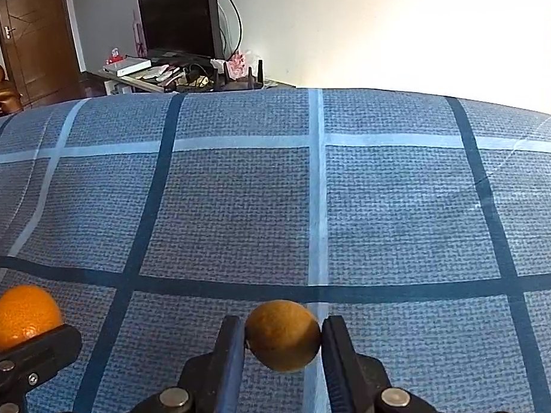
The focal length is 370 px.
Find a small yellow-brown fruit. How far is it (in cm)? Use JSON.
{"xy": [283, 337], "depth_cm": 11.6}
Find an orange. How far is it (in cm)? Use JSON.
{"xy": [24, 312], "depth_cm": 13.1}
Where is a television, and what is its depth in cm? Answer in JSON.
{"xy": [177, 7], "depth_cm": 152.8}
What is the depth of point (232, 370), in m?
0.092
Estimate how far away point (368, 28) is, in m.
1.102
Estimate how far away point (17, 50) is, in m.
2.894
